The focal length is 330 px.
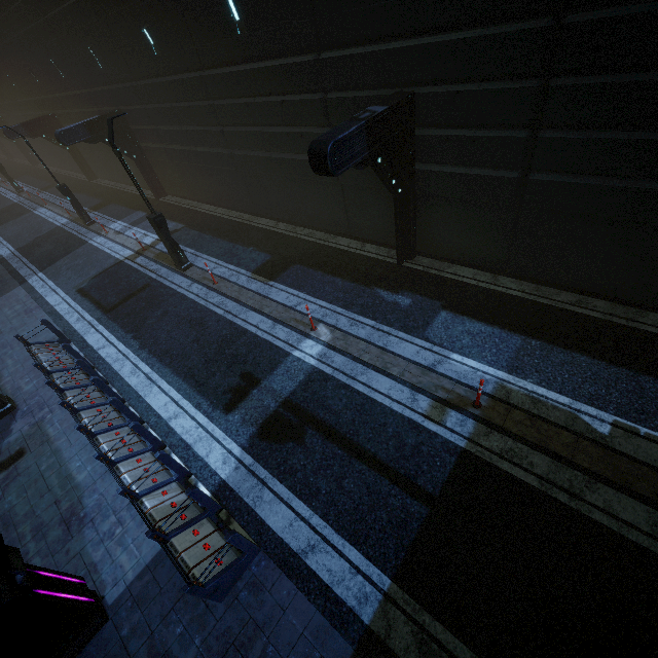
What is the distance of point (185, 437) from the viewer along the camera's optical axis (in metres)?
8.32

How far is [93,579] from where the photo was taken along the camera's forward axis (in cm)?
645

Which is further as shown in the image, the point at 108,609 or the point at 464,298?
the point at 464,298

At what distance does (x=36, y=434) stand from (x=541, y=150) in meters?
15.0

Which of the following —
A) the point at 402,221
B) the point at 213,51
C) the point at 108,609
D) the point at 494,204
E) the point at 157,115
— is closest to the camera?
the point at 108,609

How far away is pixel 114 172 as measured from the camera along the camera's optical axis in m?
25.5

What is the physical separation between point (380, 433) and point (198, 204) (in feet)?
58.6

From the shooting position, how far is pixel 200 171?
17531 millimetres

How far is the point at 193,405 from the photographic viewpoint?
8977 millimetres

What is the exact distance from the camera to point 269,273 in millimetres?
12781

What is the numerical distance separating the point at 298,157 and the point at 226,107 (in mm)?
3744

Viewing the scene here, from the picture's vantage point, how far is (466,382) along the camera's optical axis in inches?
311

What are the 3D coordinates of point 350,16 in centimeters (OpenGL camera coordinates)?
(54, 792, -835)

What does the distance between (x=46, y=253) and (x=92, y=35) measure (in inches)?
442

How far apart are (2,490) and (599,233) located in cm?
1609

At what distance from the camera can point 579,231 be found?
824 centimetres

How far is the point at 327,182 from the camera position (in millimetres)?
12438

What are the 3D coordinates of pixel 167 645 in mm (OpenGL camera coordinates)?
(-2720, -5311, -5527)

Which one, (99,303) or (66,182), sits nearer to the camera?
(99,303)

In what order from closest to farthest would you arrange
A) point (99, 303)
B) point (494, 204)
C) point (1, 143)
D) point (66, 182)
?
point (494, 204) → point (99, 303) → point (66, 182) → point (1, 143)

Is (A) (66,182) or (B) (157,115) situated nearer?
(B) (157,115)

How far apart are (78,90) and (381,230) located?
72.6 feet

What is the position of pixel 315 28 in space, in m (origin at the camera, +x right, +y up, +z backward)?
(-0.38, 8.31, -9.09)
